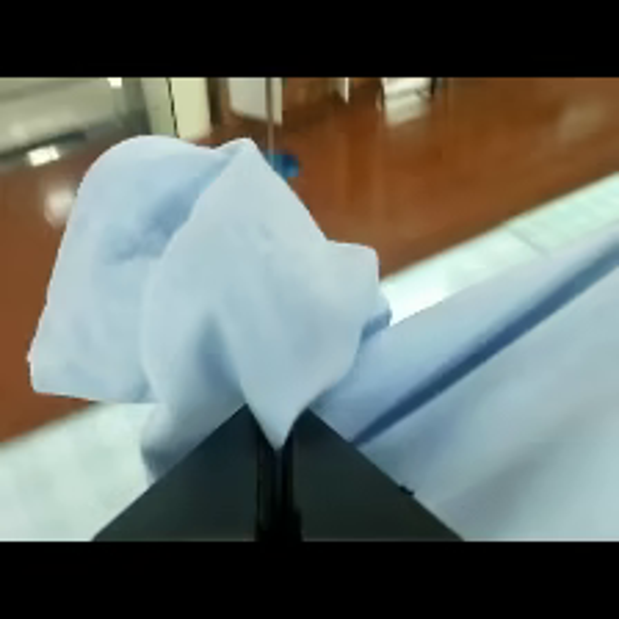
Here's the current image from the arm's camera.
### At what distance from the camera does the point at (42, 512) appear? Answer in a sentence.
The camera sees the point at (42, 512) at a depth of 73.2 centimeters.

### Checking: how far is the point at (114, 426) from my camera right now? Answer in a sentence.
In this image, the depth of the point at (114, 426) is roughly 81.0 centimeters.

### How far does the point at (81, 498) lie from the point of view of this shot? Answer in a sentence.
Relative to the camera, the point at (81, 498) sits at a depth of 74.4 centimeters.

